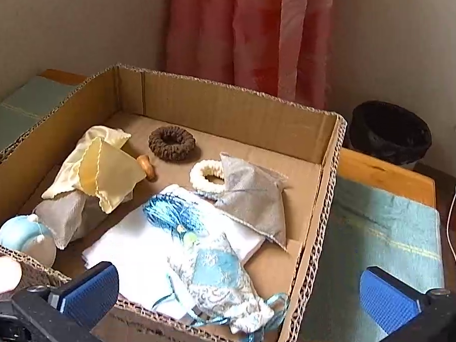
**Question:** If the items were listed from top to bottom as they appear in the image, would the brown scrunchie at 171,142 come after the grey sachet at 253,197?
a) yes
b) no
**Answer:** b

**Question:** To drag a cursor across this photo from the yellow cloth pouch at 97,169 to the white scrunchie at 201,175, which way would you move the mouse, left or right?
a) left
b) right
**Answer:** b

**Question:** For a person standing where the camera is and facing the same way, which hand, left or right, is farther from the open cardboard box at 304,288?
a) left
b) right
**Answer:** a

